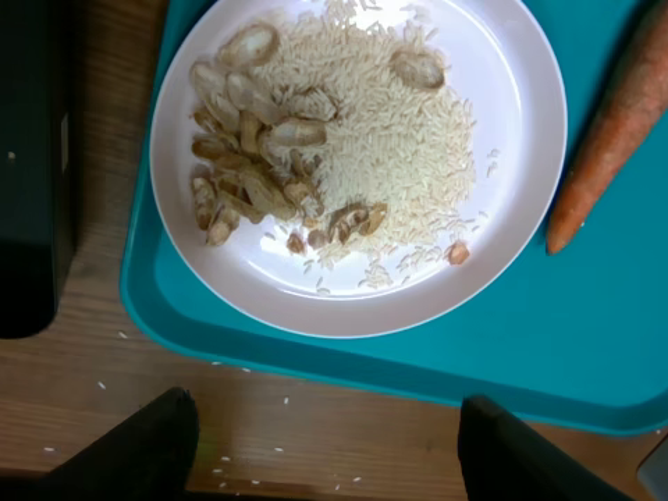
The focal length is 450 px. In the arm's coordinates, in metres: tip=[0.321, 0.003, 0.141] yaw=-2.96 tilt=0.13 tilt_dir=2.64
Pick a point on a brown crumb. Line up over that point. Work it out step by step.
Brown crumb: pixel (459, 252)
Going straight down, the gripper lands at: (299, 184)
Offset right in the image ≈ 0.086 m
Offset up in the image ≈ -0.049 m
Image right, in the arm's axes = (cos(yaw), sin(yaw)) = (cos(-2.96), sin(-2.96)) = (-0.984, -0.181)
Image up, in the arm's axes = (-sin(yaw), cos(yaw)) = (0.181, -0.984)
Move = offset right · image right + offset up · image up = 0.086 · (-0.984, -0.181) + (-0.049) · (0.181, -0.984) = (-0.093, 0.033) m
Target = tip + move = (0.321, 0.003) + (-0.093, 0.033) = (0.228, 0.036) m
Length of the move = √((-0.093)² + 0.033²) = 0.099 m
Already lined up (within 0.02 m)? 0.099 ≥ 0.02, so no
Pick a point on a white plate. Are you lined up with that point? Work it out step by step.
White plate: pixel (490, 41)
Going straight down, the gripper lands at: (299, 184)
Offset right in the image ≈ 0.084 m
Offset up in the image ≈ 0.057 m
Image right, in the arm's axes = (cos(yaw), sin(yaw)) = (cos(-2.96), sin(-2.96)) = (-0.984, -0.181)
Image up, in the arm's axes = (-sin(yaw), cos(yaw)) = (0.181, -0.984)
Move = offset right · image right + offset up · image up = 0.084 · (-0.984, -0.181) + 0.057 · (0.181, -0.984) = (-0.072, -0.071) m
Target = tip + move = (0.321, 0.003) + (-0.072, -0.071) = (0.249, -0.068) m
Length of the move = √((-0.072)² + (-0.071)²) = 0.101 m
Lined up (within 0.02 m)? 0.101 ≥ 0.02, so no
